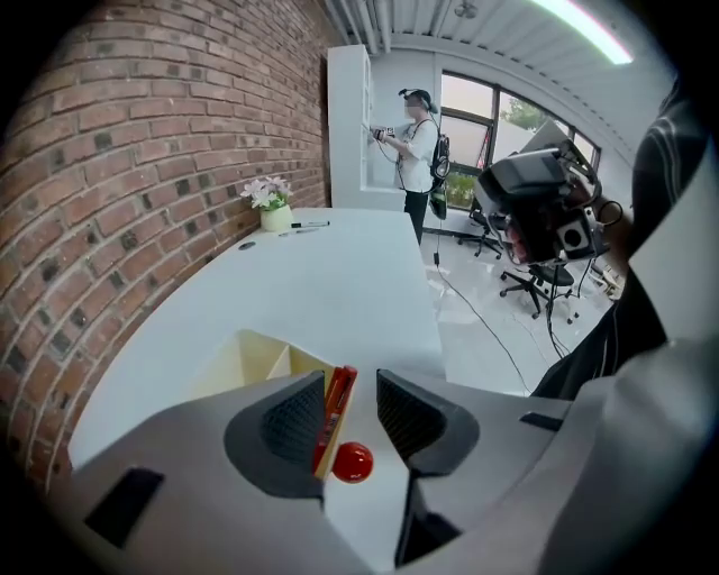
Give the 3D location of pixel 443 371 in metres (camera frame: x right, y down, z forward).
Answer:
(0.112, 0.110, 0.194)

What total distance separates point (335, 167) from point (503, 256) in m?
2.45

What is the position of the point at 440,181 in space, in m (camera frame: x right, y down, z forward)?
(0.743, -0.941, 1.268)

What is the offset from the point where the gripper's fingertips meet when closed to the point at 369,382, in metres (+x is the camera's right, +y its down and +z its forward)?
(0.006, 0.061, 0.077)

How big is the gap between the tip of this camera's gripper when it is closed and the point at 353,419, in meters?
0.10

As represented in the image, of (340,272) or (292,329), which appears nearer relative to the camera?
(292,329)

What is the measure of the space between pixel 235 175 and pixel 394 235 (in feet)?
1.97

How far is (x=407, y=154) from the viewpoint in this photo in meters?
1.13

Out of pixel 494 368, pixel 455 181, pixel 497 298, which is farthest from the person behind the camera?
pixel 455 181

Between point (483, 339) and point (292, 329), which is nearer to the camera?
point (292, 329)

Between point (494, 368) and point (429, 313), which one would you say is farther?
point (494, 368)

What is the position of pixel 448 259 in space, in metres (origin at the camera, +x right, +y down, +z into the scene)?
(1.070, -0.319, 1.824)

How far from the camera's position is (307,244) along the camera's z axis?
477 mm

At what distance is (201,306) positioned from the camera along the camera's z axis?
27.8 cm

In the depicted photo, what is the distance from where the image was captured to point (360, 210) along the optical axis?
0.77 m

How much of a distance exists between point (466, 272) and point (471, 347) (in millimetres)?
976

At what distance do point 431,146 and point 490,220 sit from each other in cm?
146.2

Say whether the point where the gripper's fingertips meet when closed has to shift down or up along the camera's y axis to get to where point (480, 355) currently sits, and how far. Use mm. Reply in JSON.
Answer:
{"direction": "down", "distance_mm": 385}

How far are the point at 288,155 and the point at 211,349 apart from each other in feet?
3.12

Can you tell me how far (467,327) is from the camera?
108.0cm

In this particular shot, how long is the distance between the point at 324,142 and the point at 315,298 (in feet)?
4.67

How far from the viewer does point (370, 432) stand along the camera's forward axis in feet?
0.47

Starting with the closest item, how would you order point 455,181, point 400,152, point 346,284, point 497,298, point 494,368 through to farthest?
point 346,284
point 494,368
point 400,152
point 497,298
point 455,181

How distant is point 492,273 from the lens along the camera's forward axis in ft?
5.30

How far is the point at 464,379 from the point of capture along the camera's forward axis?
0.80 metres

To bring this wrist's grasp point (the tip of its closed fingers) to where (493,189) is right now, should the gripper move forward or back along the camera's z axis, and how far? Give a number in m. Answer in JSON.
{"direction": "back", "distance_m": 0.024}

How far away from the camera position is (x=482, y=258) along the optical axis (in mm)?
1867
